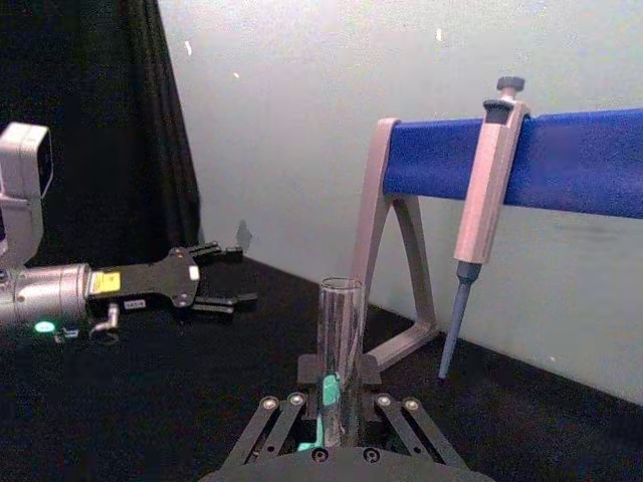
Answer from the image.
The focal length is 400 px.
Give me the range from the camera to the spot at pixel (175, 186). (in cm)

96.7 centimeters

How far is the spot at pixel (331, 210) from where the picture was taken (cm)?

64.7 centimeters

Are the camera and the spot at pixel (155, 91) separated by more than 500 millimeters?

Yep

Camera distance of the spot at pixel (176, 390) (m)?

0.428 meters

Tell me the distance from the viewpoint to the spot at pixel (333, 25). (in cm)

54.9 centimeters

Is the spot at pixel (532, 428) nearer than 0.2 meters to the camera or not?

Nope

